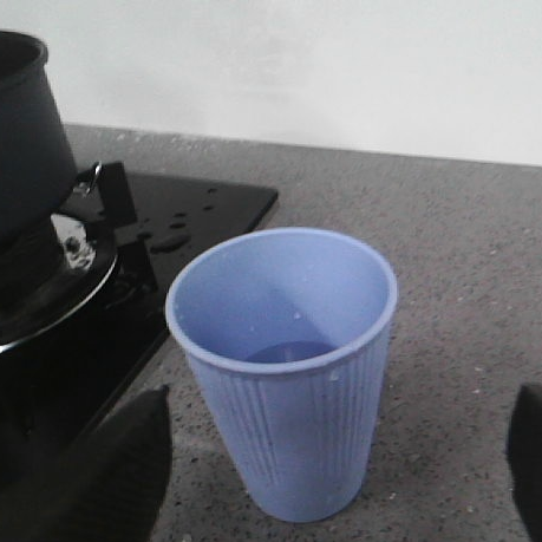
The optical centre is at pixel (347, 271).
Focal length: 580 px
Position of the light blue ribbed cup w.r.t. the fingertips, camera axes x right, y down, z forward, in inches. (-1.3, -0.8, 5.2)
